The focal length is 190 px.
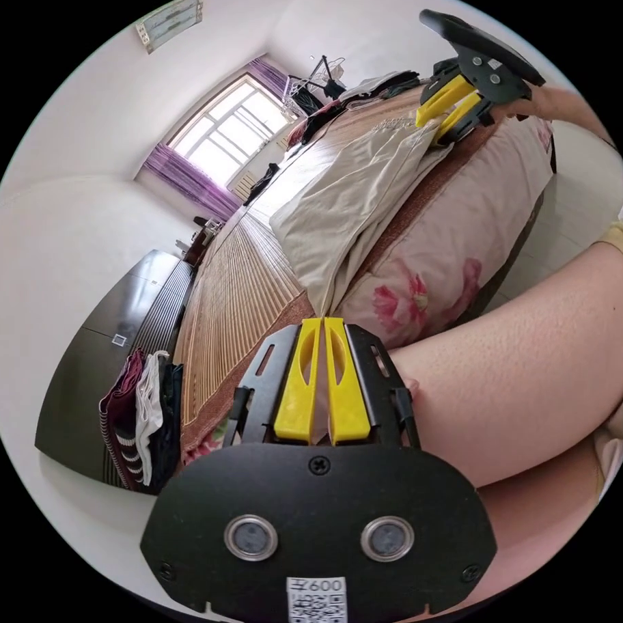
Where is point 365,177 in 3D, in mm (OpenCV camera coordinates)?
(118, -301, 361)

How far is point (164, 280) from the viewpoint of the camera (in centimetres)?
232.7

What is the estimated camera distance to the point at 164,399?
613 mm

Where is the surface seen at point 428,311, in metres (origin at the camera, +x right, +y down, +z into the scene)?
(0.210, -0.003, 0.305)

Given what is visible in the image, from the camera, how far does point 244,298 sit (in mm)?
634

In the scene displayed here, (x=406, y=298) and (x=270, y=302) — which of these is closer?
(x=406, y=298)

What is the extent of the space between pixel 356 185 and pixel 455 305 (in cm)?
33.3

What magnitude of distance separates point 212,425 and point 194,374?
1.151ft

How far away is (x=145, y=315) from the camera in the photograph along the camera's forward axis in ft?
5.525

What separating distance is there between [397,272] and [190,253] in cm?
410.1

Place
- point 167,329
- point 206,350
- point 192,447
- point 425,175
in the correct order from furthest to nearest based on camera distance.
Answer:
point 167,329, point 206,350, point 192,447, point 425,175

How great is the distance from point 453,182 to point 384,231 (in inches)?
7.34

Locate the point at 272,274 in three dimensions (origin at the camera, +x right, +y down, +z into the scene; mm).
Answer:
(-111, -106, 539)

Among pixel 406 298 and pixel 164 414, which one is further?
pixel 164 414

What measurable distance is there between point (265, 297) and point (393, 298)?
34.1cm

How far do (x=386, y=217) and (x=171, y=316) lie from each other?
2469 mm

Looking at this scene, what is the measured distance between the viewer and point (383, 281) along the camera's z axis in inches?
11.94

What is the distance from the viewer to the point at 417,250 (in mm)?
282

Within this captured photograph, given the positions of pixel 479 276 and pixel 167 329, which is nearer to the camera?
pixel 479 276

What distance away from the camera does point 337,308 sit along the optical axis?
327mm

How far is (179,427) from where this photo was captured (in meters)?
0.577

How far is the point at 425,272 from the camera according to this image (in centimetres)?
27.9

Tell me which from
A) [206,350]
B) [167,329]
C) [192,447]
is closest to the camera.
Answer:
[192,447]
